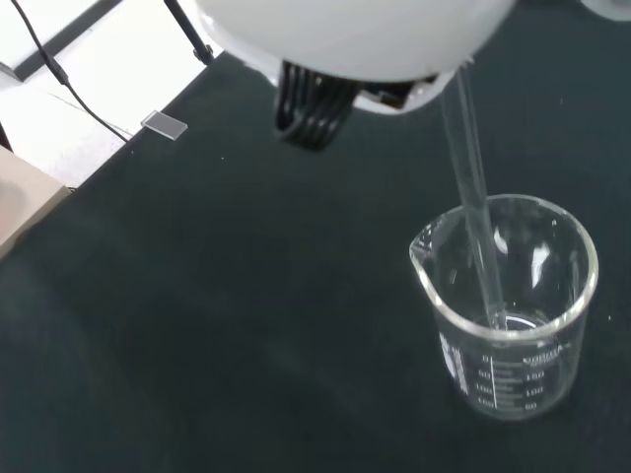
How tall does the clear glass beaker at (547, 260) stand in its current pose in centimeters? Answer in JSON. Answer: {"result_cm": 10.0}
